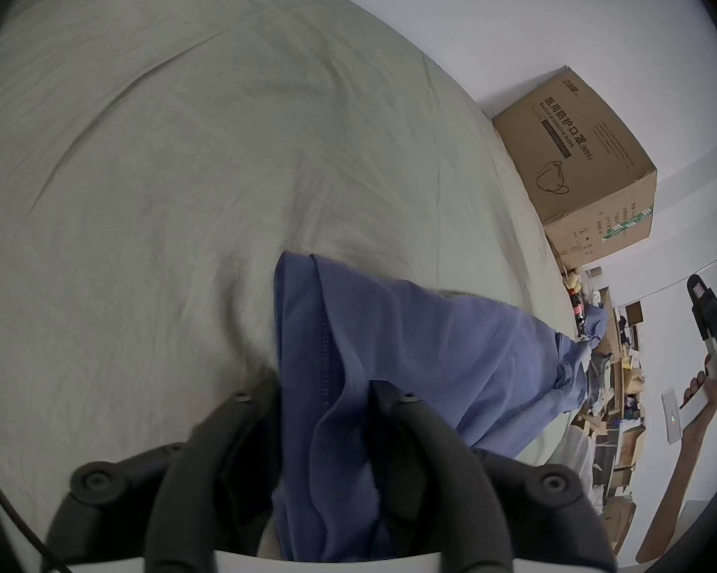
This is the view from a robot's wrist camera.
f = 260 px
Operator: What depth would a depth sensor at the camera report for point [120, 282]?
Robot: 2.8 in
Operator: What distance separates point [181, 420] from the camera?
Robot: 2.8 in
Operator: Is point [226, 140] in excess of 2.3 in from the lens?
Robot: yep
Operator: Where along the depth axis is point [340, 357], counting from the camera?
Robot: 4.6 in
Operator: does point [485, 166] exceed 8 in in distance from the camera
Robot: yep
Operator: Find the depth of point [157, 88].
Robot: 3.6 in
